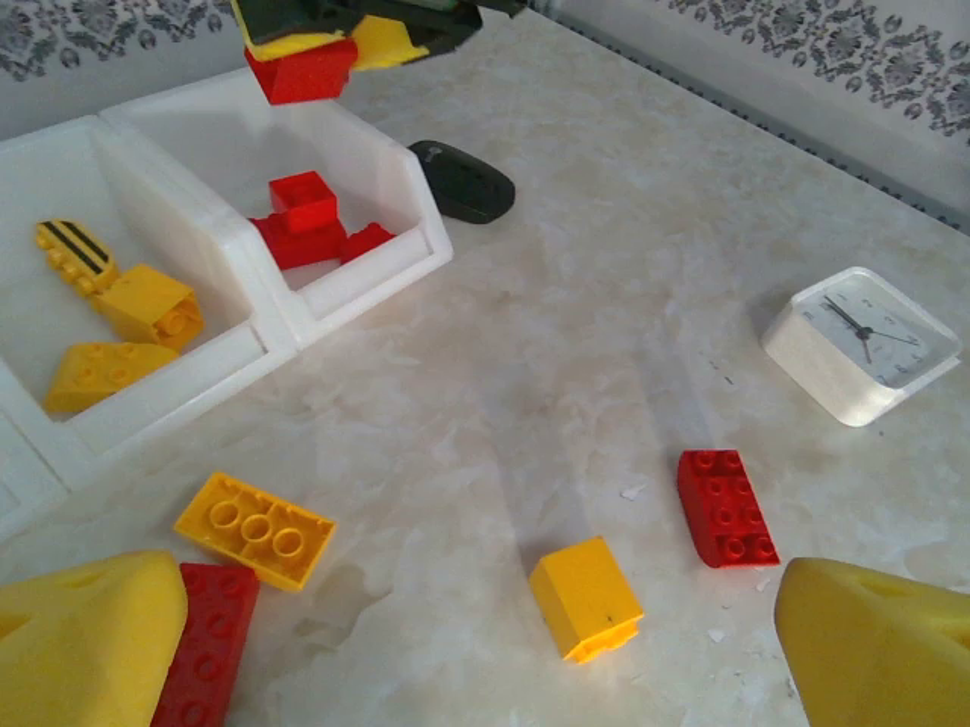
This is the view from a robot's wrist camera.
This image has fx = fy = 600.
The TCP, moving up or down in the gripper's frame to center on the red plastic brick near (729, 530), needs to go 0.129 m down.
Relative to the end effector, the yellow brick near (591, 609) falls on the right.
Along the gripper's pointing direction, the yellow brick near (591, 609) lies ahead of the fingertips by 0.111 m.
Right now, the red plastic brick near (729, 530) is 0.240 m from the gripper tips.
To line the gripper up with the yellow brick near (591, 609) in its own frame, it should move 0.048 m right and 0.129 m down.
